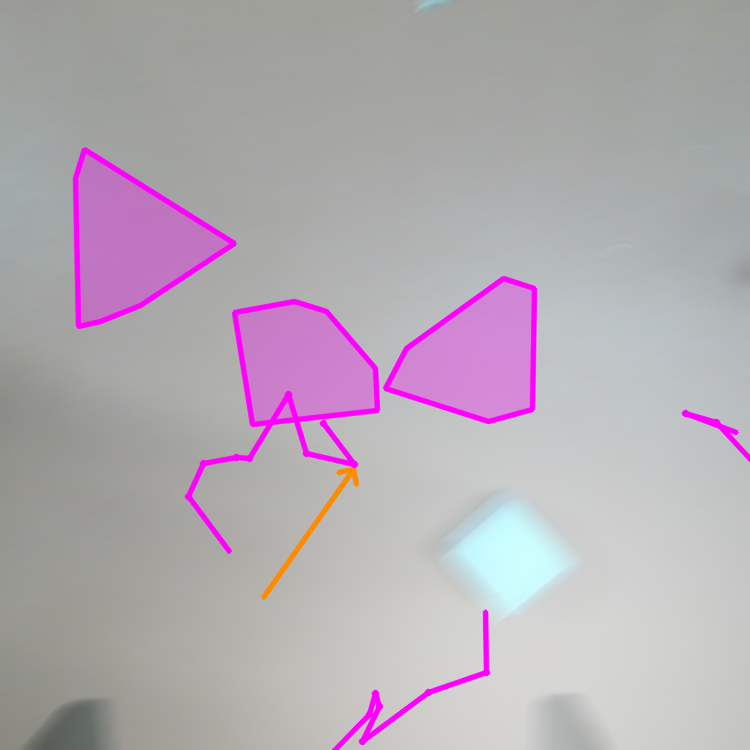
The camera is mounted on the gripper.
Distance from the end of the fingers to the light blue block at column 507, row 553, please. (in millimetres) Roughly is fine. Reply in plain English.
It measures 358 millimeters.

